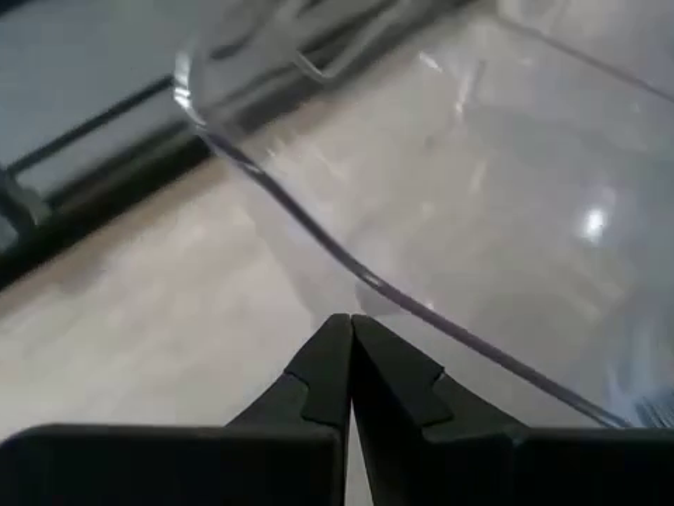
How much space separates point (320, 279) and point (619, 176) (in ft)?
0.448

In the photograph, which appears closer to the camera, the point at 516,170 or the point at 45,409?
the point at 45,409

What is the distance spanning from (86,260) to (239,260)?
2.98 inches

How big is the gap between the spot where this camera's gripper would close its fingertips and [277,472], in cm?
7.5

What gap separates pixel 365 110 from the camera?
0.238m

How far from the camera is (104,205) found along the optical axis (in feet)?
0.693

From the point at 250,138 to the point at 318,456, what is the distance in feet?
0.723

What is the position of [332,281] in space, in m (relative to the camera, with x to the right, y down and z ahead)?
(-0.002, 0.012, 0.190)

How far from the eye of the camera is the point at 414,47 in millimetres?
259

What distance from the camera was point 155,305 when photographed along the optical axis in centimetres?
19.3

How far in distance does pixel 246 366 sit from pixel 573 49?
0.753 feet

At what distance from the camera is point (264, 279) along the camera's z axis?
19.4 cm

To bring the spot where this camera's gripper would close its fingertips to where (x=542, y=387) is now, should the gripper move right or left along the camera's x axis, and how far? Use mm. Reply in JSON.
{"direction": "right", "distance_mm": 67}

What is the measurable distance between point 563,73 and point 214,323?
211mm

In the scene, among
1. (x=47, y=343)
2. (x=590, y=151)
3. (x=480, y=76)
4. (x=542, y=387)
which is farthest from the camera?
(x=480, y=76)

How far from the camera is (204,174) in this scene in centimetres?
22.7

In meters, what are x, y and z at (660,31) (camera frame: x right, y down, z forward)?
(0.168, -0.115, 0.244)

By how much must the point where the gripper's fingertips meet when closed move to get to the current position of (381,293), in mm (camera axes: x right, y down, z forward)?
(13, -4, 75)

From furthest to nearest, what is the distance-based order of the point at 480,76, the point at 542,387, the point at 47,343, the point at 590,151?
the point at 480,76, the point at 590,151, the point at 47,343, the point at 542,387

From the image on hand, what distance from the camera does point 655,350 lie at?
164 mm

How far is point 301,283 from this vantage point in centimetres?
19.1

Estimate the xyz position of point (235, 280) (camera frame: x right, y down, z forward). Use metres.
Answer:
(-0.044, 0.012, 0.195)

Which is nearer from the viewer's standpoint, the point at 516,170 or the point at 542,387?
the point at 542,387

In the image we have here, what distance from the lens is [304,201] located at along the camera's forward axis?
21.2 centimetres

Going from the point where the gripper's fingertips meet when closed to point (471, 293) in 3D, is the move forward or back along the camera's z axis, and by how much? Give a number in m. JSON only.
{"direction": "forward", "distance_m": 0.071}

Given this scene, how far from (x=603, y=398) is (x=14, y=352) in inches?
9.14

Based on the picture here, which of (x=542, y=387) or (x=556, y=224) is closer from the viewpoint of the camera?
(x=542, y=387)
